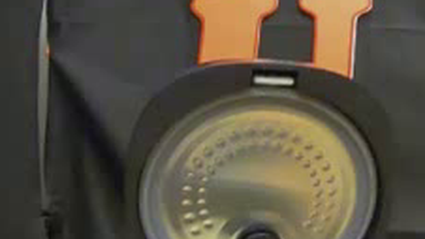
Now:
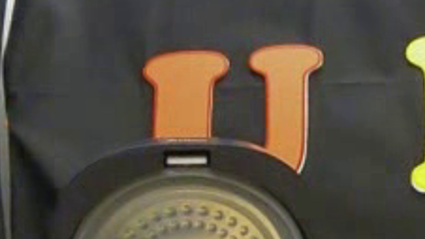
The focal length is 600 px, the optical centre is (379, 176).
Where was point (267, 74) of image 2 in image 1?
[317, 14]
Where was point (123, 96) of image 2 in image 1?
[169, 29]
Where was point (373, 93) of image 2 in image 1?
[420, 40]
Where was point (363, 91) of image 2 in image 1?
[411, 37]
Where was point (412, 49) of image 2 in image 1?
out of view
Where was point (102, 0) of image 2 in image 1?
out of view
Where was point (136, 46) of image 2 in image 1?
out of view
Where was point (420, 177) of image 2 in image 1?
out of view
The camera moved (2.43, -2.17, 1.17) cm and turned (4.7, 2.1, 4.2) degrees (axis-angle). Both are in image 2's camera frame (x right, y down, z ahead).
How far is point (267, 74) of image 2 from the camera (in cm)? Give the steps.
Match in image 1: (317, 14)
Lens distortion: too large to triangulate
Estimated depth ≈ 104.7 cm
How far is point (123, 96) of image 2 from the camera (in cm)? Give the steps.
Match in image 1: (169, 29)
Lens distortion: too large to triangulate
Estimated depth ≈ 105.3 cm
